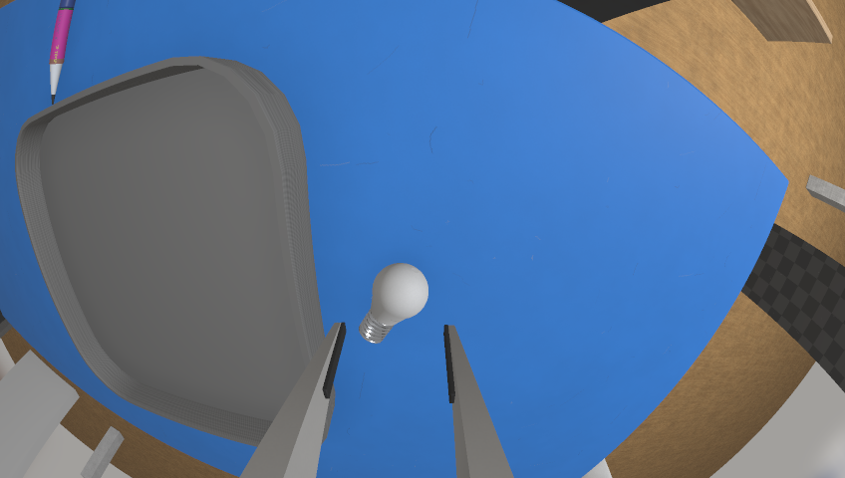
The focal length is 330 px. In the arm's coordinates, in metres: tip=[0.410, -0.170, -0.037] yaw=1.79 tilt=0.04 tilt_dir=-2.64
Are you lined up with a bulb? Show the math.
Bulb: pixel (394, 300)
Going straight down, the gripper lands at: (397, 302)
Gap right in the picture ≈ -0.002 m
Gap up in the picture ≈ 0.000 m
Picture right, in the arm's axes = (cos(yaw), sin(yaw)) = (cos(1.79), sin(1.79)) = (-0.217, 0.976)
Picture up, in the arm's axes = (-sin(yaw), cos(yaw)) = (-0.976, -0.217)
Move = gap right × picture right + gap up × picture up = -0.002 × (-0.217, 0.976) + 0.000 × (-0.976, -0.217) = (0.000, -0.002) m
Target = tip + move = (0.410, -0.170) + (0.000, -0.002) = (0.410, -0.172) m
Length of the move = √(0.000² + (-0.002)²) = 0.002 m
Lined up (within 0.02 m)? 0.002 < 0.02, so yes
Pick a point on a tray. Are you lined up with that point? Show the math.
Tray: pixel (178, 239)
Going straight down, the gripper lands at: (397, 302)
Gap right in the picture ≈ -0.152 m
Gap up in the picture ≈ 0.018 m
Picture right, in the arm's axes = (cos(yaw), sin(yaw)) = (cos(1.79), sin(1.79)) = (-0.217, 0.976)
Picture up, in the arm's axes = (-sin(yaw), cos(yaw)) = (-0.976, -0.217)
Move = gap right × picture right + gap up × picture up = -0.152 × (-0.217, 0.976) + 0.018 × (-0.976, -0.217) = (0.015, -0.152) m
Target = tip + move = (0.410, -0.170) + (0.015, -0.152) = (0.425, -0.322) m
Length of the move = √(0.015² + (-0.152)²) = 0.153 m
Lined up (within 0.02 m)? 0.153 ≥ 0.02, so no
